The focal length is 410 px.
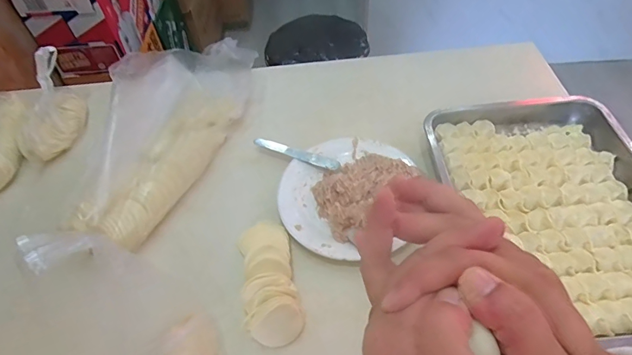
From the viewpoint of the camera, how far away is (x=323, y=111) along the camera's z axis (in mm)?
802

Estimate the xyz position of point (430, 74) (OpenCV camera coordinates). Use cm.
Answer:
(23.1, -20.8, 82.2)

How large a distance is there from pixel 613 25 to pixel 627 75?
269mm

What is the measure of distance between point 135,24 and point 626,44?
2.053 metres

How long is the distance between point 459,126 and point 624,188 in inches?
9.66

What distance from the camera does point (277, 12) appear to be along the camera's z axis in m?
2.712

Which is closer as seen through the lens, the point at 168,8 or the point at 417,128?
the point at 417,128

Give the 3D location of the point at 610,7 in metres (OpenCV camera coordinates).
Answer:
(1.242, -0.717, 1.720)

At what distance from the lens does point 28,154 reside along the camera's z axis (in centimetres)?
71.8

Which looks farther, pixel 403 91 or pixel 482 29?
pixel 482 29

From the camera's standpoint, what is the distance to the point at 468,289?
0.634ft

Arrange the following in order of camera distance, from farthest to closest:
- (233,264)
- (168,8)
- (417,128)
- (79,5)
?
(168,8), (79,5), (417,128), (233,264)

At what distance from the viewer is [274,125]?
765 mm

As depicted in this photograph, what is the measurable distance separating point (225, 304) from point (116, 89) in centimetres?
37.2

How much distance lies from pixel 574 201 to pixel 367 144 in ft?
1.030

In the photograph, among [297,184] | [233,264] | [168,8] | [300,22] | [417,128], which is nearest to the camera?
[233,264]

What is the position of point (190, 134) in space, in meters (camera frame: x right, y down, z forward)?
(-0.212, -0.072, 0.688)

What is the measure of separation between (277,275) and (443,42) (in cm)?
164.6

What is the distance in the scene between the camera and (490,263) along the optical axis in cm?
20.1

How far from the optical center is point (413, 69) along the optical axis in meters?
0.833

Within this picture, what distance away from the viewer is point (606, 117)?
654 millimetres

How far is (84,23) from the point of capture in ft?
3.482

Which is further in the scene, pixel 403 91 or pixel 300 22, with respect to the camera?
pixel 300 22
